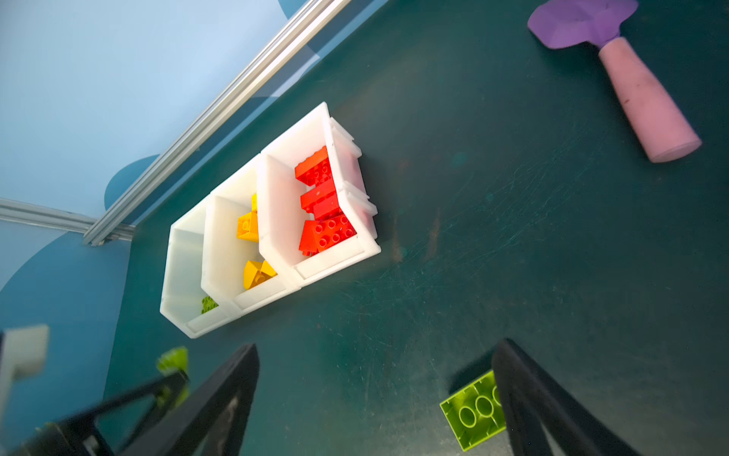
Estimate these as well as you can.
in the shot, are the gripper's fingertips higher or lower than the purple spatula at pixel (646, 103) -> In the shot, the gripper's fingertips appear lower than the purple spatula at pixel (646, 103).
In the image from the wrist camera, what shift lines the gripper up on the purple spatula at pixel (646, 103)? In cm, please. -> 21.7 centimeters to the right and 6.8 centimeters up should do it.
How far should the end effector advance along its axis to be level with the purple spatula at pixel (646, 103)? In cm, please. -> Still 14.3 centimeters.
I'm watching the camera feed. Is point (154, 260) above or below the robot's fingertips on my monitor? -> In the 2D image, point (154, 260) is above the robot's fingertips.
